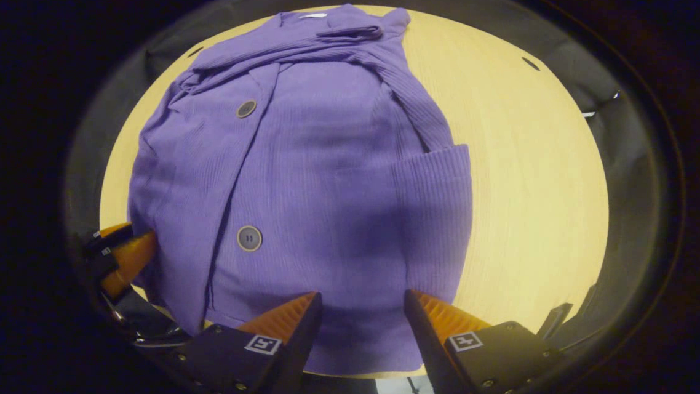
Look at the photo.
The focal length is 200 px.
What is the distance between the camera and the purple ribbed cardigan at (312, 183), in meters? Depth: 0.136 meters.
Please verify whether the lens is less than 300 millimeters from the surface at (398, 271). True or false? True
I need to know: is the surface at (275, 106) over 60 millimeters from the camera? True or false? True
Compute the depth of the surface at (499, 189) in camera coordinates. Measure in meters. It's roughly 0.139 meters from the lens.
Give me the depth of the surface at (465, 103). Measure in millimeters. It's about 158 millimeters away.
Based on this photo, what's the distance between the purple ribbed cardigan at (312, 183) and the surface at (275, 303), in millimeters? That's roughly 108 millimeters.
